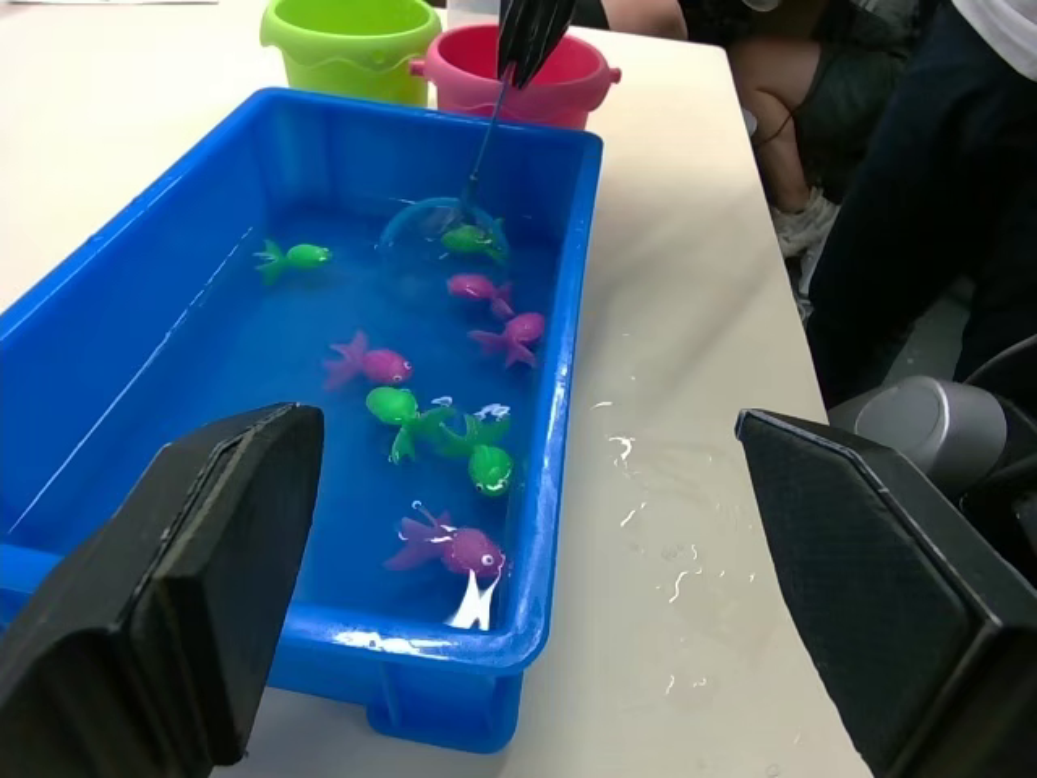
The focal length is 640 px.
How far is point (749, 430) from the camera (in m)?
0.101
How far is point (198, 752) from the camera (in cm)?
6.4
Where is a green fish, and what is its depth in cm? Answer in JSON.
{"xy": [303, 258], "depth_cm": 33.9}
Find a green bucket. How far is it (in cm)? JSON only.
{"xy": [344, 47], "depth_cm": 40.5}
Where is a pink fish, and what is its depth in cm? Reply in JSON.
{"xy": [383, 365], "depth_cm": 28.1}
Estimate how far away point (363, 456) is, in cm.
25.8
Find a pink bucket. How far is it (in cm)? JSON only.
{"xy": [556, 98], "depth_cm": 37.3}
